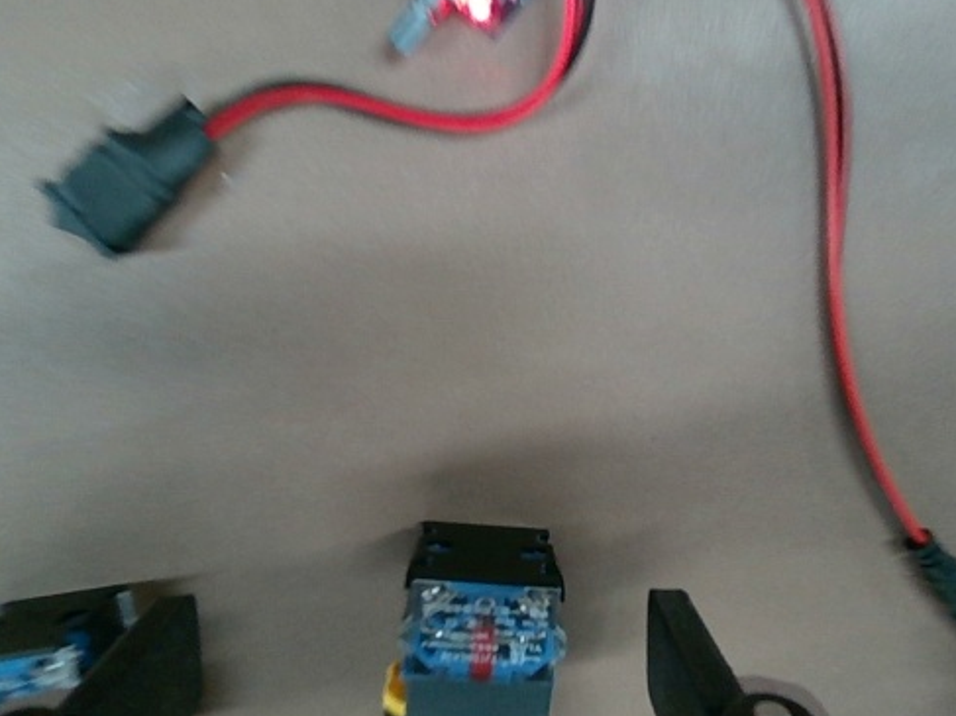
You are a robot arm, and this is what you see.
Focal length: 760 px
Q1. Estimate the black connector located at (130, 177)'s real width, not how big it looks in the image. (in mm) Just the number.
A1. 20

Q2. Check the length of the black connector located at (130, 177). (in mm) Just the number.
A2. 38

